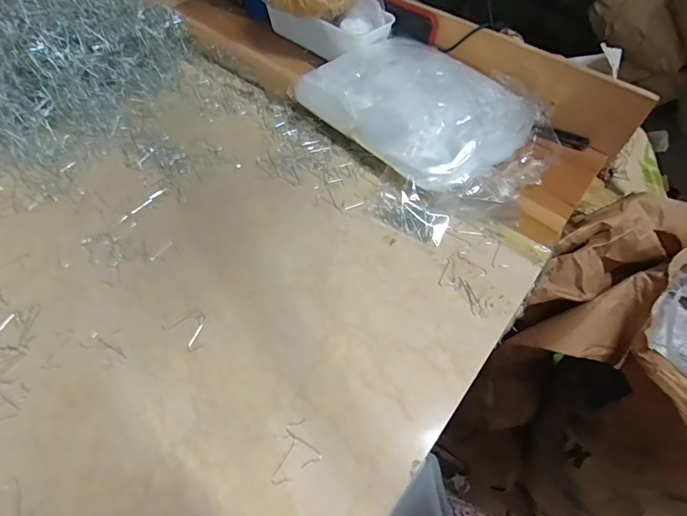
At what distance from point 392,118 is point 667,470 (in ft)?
1.75

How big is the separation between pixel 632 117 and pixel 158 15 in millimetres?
621

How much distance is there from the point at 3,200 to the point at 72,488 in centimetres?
32.3

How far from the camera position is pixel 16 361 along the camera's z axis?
0.34 meters

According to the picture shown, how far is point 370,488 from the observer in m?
0.30

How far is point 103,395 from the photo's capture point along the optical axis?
1.064 ft

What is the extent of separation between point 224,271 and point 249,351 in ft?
0.29

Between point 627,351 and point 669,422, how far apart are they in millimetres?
83

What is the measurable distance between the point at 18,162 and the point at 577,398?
82.2 centimetres

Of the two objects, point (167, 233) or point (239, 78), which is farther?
point (239, 78)

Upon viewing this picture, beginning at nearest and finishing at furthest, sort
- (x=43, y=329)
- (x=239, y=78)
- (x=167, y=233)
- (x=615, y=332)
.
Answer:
(x=43, y=329) → (x=167, y=233) → (x=615, y=332) → (x=239, y=78)

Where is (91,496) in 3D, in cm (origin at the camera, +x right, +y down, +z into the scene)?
(-18.2, 17.2, 28.6)

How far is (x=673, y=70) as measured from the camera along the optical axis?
120.4cm

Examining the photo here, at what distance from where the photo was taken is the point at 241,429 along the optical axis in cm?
31.7

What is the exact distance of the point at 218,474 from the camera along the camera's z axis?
29.8 cm

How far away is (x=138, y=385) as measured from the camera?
12.97 inches

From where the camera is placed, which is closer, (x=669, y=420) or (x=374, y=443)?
(x=374, y=443)

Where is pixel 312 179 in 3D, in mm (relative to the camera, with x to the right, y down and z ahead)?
(-38, -94, 474)

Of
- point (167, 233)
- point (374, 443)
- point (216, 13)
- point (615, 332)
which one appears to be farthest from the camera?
point (216, 13)

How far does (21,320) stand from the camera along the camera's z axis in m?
0.36

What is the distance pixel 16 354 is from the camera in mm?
341

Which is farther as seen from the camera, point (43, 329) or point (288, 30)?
point (288, 30)

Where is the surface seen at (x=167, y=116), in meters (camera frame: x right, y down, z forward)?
(-0.231, -0.186, 0.521)
